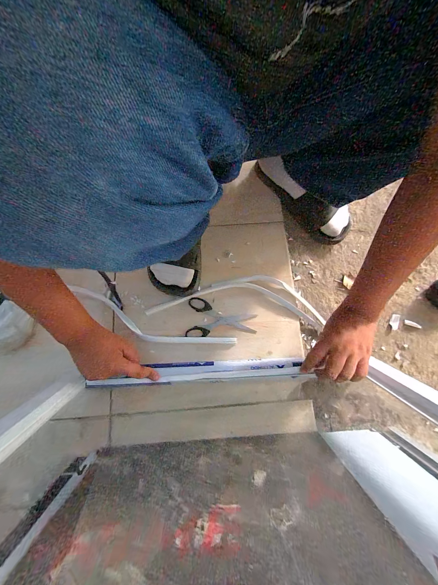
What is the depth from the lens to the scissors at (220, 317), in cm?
49.6
